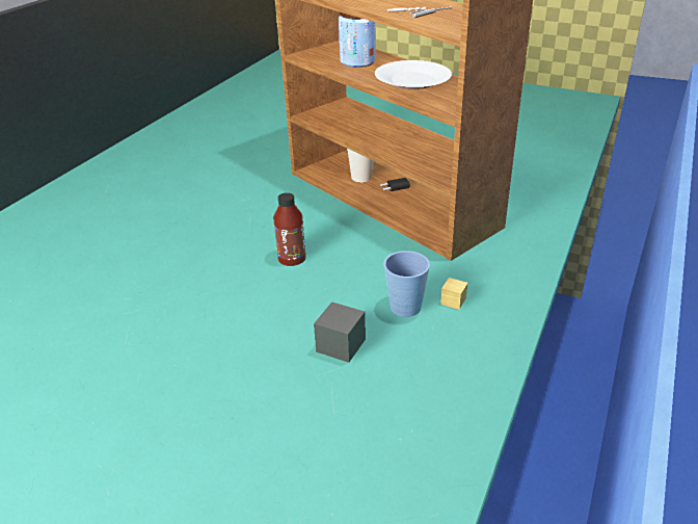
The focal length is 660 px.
The plate at pixel (x=412, y=74) — depth, in feet?
Answer: Along the camera's viewing axis, the plate at pixel (x=412, y=74) is 4.2 feet out.
How far is the cube at pixel (x=454, y=293) from where the picture was taken, in feet?
Answer: The scene depth at the cube at pixel (x=454, y=293) is 3.7 feet.
Of the point at (x=409, y=311) and the jar at pixel (x=356, y=41), which has the smaller depth?
Answer: Between the point at (x=409, y=311) and the jar at pixel (x=356, y=41), the one closer to the camera is the point at (x=409, y=311).
Where along the depth axis is the point at (x=76, y=160), counting from the camera, in feet?
Answer: Relative to the camera, the point at (x=76, y=160) sits at a depth of 5.4 feet.
distance camera the point at (x=338, y=188)
[feet]
Answer: In this image, the depth of the point at (x=338, y=188) is roughly 4.9 feet.
What's the camera depth reading for the point at (x=344, y=140), in feet?
Answer: The distance from the camera to the point at (x=344, y=140) is 4.5 feet.
the point at (x=434, y=157) further from lens than the point at (x=503, y=33)
Write 1 for yes and 0 for no.
Answer: 1
